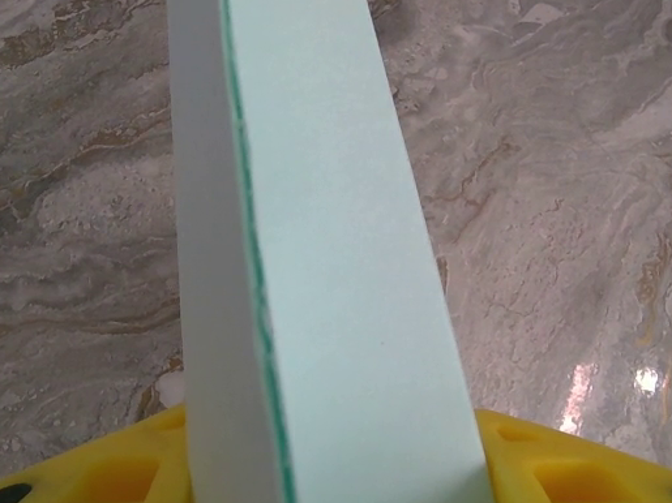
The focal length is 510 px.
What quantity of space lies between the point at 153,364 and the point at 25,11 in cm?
25.9

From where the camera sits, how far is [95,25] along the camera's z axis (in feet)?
1.104

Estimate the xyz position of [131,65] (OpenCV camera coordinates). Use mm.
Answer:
(-131, -119, 325)

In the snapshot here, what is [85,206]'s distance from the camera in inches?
11.07

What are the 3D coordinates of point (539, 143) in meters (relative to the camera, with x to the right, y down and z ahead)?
(0.132, -0.070, 0.328)

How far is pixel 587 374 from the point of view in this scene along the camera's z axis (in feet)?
0.873

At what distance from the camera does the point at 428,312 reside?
0.246 ft

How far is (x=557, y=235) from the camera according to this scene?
300 mm

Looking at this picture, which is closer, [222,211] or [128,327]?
[222,211]

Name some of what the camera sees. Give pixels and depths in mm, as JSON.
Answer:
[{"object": "box", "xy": [324, 231], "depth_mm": 74}]

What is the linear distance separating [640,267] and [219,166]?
0.294 metres

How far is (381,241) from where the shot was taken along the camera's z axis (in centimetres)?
7.7

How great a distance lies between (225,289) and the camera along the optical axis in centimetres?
7.1

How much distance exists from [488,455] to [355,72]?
66mm

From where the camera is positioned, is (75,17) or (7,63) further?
(75,17)

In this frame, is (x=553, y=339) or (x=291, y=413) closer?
(x=291, y=413)

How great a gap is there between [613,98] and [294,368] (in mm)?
370

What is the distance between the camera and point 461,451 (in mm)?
68
